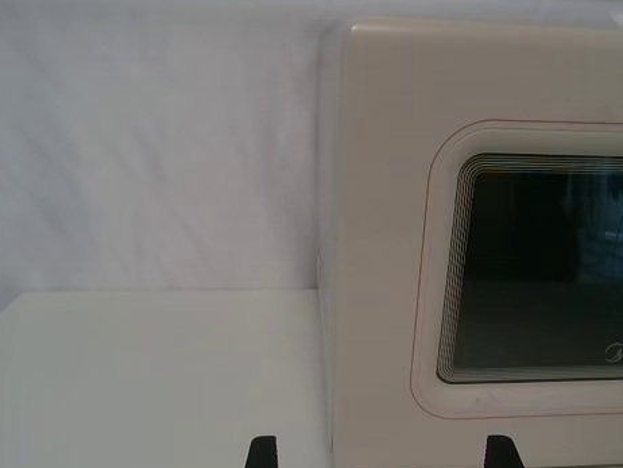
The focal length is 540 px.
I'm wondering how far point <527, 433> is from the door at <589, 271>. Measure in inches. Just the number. 4.0
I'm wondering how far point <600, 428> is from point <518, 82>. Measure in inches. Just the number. 8.1
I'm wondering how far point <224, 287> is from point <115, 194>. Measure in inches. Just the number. 5.6
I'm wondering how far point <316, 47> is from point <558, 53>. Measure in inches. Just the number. 12.2
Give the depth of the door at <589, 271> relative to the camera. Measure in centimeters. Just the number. 26.5
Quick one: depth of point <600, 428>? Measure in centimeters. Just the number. 29.1
